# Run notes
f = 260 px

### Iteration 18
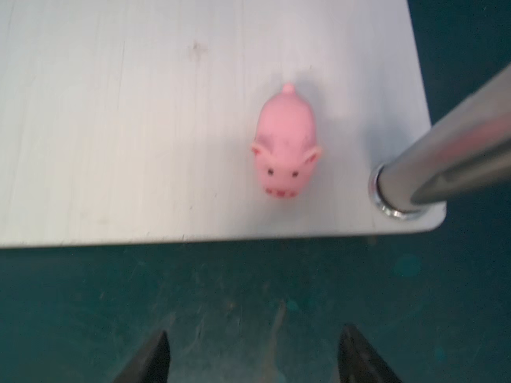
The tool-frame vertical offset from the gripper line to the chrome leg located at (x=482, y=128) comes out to 70 millimeters up.
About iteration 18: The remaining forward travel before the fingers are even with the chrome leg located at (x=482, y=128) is 9 millimeters.

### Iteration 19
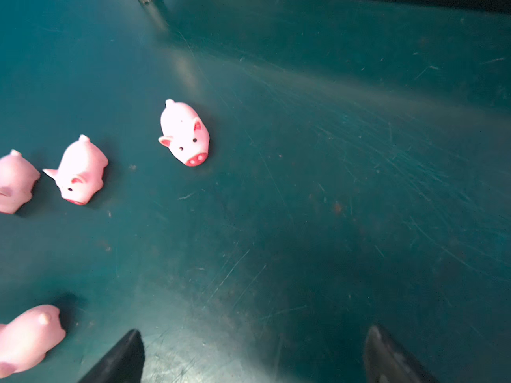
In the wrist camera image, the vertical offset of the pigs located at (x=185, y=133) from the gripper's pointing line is 36 millimeters up.

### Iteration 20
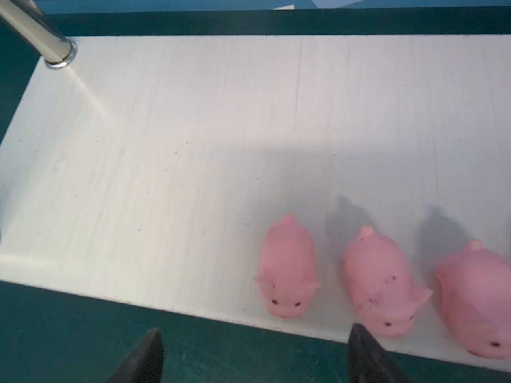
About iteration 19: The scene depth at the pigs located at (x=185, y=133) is 191 millimeters.
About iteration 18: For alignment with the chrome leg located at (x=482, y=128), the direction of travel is right.
